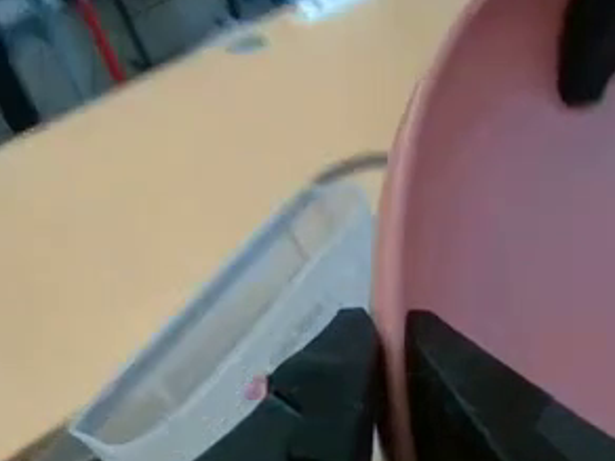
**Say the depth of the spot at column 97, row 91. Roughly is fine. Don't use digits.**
one hundred twenty-seven inches

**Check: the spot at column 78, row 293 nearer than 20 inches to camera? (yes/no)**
no

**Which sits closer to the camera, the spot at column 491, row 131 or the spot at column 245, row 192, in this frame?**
the spot at column 491, row 131

